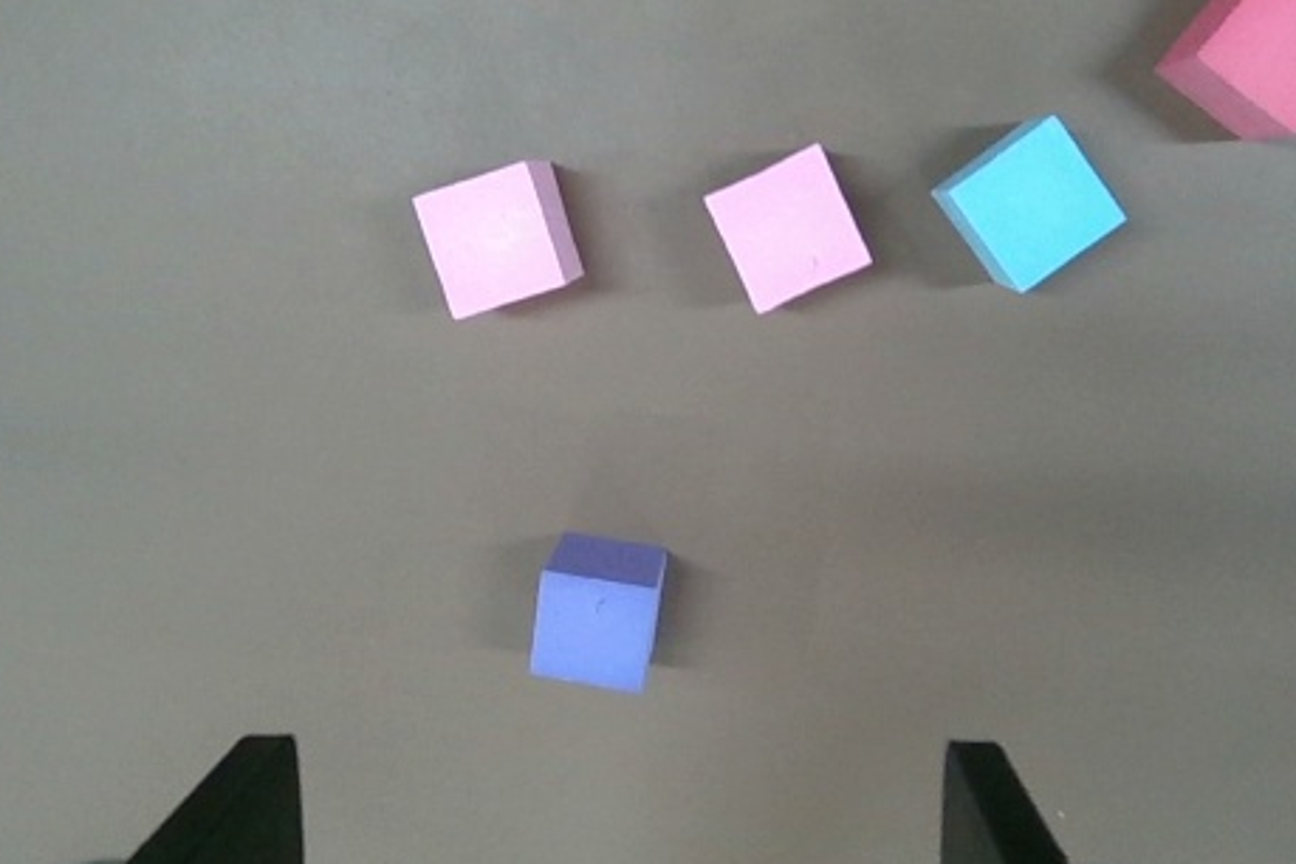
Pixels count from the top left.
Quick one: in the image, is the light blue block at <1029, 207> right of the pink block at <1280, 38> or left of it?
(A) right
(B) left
(B)
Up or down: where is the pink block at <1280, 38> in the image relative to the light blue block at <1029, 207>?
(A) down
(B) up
(B)
